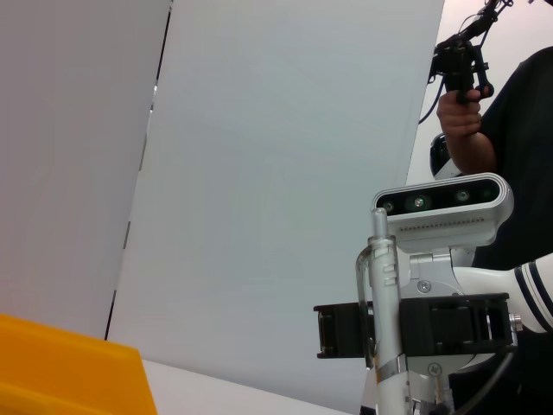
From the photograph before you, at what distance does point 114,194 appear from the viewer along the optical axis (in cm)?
76.1

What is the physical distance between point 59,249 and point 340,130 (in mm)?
421

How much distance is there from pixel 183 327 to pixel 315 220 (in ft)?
0.867

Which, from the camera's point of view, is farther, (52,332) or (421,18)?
(421,18)

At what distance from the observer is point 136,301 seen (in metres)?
0.831

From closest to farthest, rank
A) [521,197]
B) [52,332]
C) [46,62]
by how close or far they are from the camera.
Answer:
[52,332] → [46,62] → [521,197]

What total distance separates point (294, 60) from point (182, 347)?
0.472 metres

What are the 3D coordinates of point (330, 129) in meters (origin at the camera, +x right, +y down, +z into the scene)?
(0.089, -0.120, 0.784)

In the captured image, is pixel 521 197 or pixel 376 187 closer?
pixel 376 187

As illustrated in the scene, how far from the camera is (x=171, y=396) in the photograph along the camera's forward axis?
698 mm

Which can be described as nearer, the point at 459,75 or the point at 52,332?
the point at 52,332

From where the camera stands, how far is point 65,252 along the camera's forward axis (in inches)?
26.48

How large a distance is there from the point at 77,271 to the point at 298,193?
0.331m

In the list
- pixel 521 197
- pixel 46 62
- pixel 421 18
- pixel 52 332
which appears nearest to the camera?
pixel 52 332

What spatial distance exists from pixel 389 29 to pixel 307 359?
50.1 cm

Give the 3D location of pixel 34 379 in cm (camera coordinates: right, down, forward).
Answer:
(-21.8, 15.7, 49.0)

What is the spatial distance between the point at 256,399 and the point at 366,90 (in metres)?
0.472

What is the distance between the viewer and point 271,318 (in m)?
0.801

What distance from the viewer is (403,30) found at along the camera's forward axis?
0.768m

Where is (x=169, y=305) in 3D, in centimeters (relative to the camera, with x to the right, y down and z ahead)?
(-15.8, 15.0, 82.3)

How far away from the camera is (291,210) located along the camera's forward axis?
79.4cm

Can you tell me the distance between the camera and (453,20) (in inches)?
117.89

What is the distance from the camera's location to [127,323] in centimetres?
83.4
